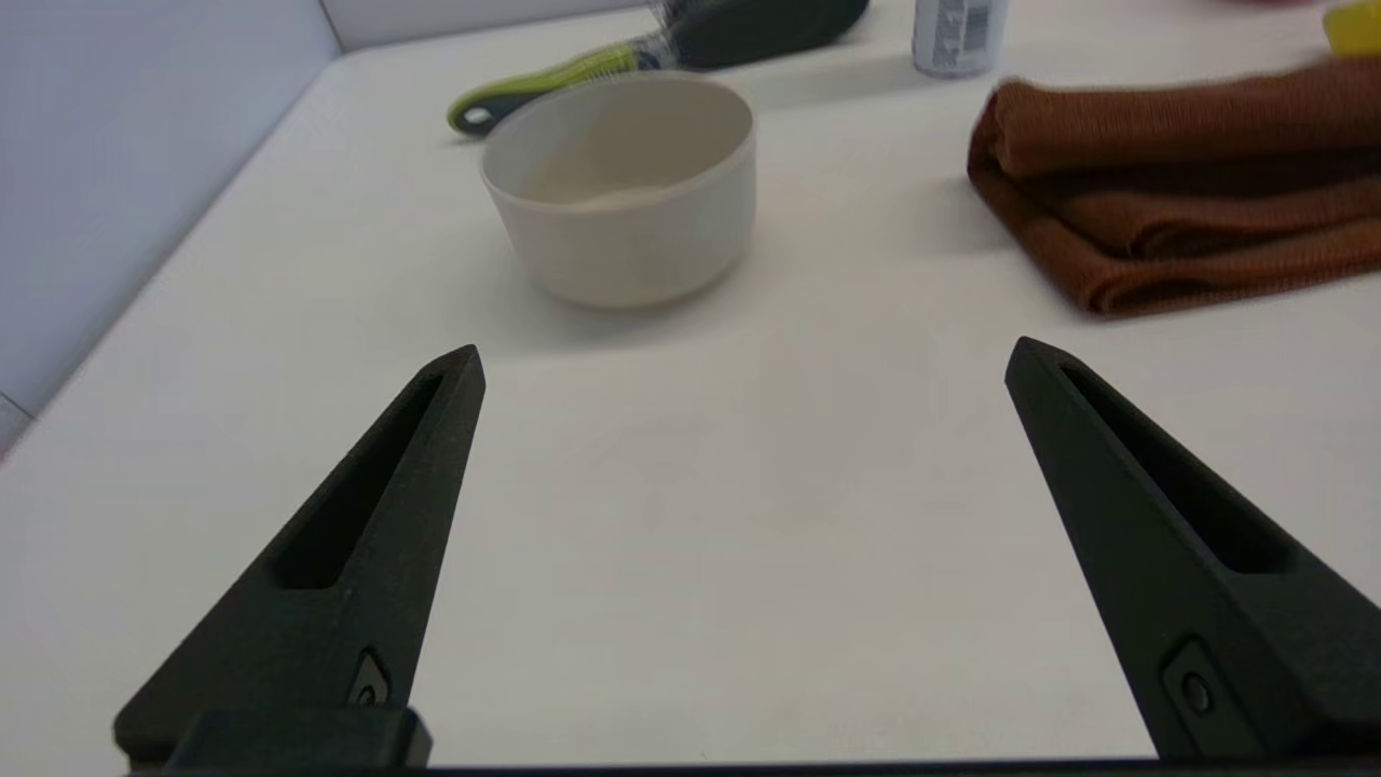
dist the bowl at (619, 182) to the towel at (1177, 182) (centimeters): 24.1
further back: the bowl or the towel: bowl
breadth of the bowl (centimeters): 10.0
